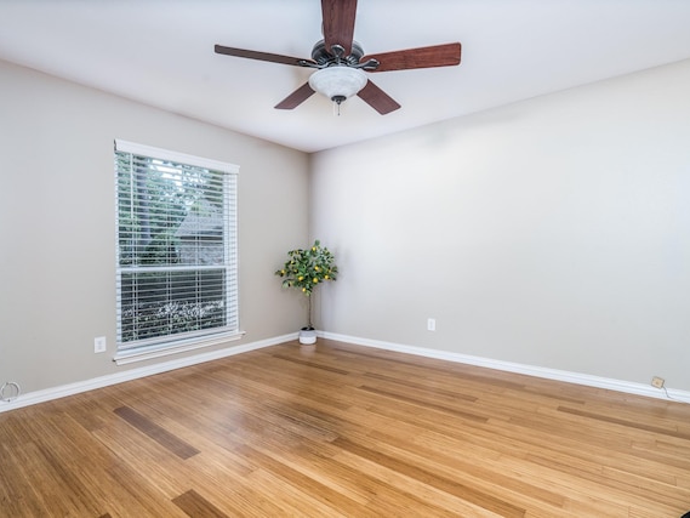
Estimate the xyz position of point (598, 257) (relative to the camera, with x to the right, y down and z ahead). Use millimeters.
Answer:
(2161, -10, 3046)

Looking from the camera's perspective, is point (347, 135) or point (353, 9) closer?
point (353, 9)

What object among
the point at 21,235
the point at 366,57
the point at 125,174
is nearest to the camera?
the point at 366,57

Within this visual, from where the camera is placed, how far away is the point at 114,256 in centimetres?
313

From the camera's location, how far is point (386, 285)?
4.33 m

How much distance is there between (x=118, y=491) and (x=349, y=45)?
2.59 metres

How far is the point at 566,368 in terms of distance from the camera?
3190mm

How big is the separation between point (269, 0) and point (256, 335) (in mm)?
3453

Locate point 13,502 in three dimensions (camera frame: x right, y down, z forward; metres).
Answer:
(-1.56, 1.15, 1.61)

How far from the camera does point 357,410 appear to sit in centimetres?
259

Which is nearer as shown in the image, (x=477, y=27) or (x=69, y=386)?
(x=477, y=27)

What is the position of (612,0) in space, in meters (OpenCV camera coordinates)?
(1.56, -1.50, 2.08)

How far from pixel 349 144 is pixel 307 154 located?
740 mm

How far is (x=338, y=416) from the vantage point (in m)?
2.49

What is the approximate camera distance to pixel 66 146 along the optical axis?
285 centimetres

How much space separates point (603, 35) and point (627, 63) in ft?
1.88

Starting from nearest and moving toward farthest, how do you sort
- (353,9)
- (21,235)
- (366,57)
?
(353,9) < (366,57) < (21,235)

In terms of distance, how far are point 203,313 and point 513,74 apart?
3748 millimetres

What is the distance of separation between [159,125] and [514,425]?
13.1 ft

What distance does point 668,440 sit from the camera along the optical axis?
7.23 ft

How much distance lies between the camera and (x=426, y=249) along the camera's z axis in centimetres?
400

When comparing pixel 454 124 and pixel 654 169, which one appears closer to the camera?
pixel 654 169

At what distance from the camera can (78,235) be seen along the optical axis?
2.92m
